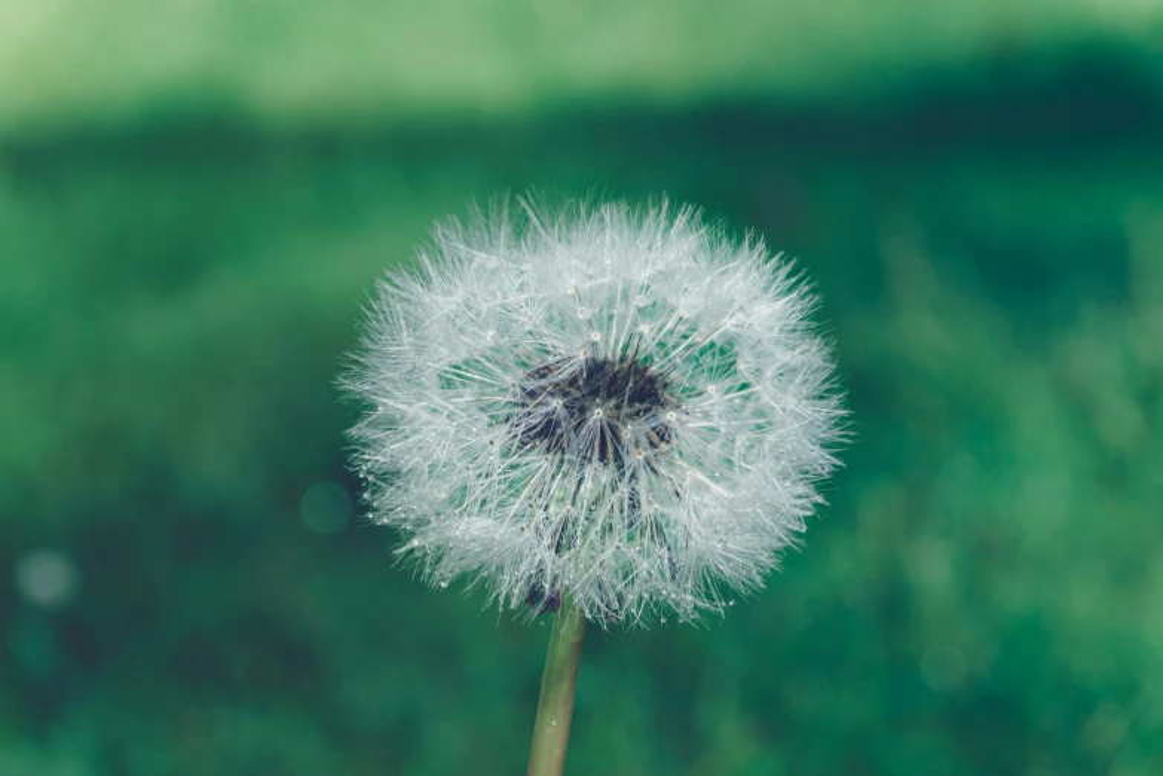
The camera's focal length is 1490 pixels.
distance from camera to the dark center of dandelion?
Estimated at 5.2 in.
distance from camera to the dandelion stem at pixel <557, 692>?
Estimated at 5.1 in.
distance from camera to the dandelion seed?
Estimated at 5.2 in.
